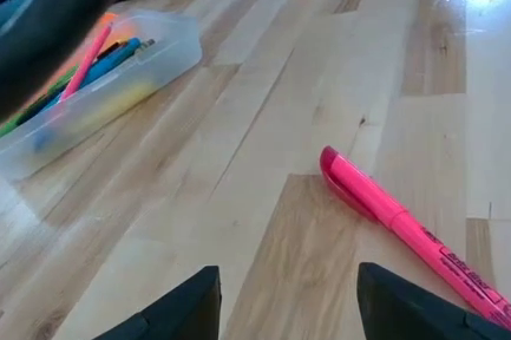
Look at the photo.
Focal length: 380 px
Operator: Distance of the pink highlighter at <432, 242> from the gripper fingertips?
Robot: 7.6 cm
